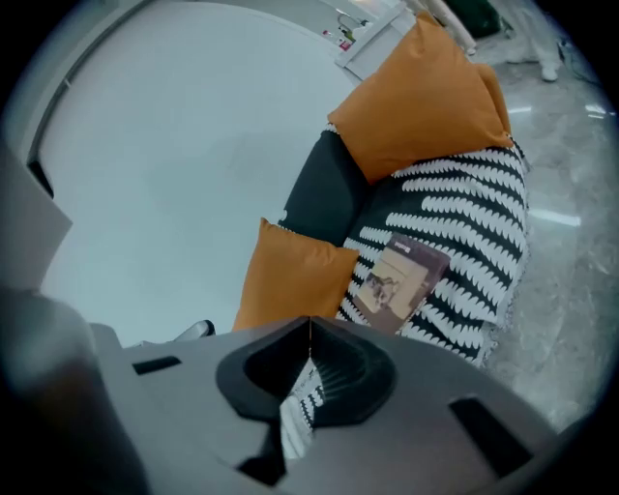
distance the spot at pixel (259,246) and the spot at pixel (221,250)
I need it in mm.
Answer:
185 mm
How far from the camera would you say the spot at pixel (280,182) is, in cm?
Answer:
53.3 cm
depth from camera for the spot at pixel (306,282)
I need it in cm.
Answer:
41.5 cm
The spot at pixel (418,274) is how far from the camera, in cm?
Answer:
24.5 cm
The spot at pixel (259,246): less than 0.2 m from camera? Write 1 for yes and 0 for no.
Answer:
0
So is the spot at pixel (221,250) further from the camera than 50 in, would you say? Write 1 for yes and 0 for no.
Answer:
0
